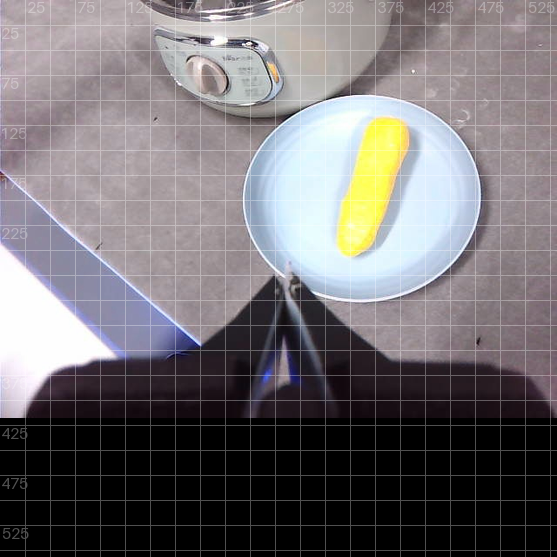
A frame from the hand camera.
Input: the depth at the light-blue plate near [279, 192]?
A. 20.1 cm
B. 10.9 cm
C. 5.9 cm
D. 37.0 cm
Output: D. 37.0 cm
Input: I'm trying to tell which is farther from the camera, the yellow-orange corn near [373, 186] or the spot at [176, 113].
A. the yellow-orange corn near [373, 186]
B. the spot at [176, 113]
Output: B. the spot at [176, 113]
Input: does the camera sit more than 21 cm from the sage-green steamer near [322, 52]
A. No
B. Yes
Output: B. Yes
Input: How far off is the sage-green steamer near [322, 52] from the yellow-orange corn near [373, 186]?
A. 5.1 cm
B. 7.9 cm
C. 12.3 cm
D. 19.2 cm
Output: C. 12.3 cm
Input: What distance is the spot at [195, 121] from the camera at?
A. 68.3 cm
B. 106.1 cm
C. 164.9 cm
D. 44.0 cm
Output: D. 44.0 cm
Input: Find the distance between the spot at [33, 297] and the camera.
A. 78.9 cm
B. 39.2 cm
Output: B. 39.2 cm
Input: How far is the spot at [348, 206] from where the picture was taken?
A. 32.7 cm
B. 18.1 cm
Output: A. 32.7 cm
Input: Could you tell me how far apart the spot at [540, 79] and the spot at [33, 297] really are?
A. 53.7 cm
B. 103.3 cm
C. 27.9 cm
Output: A. 53.7 cm
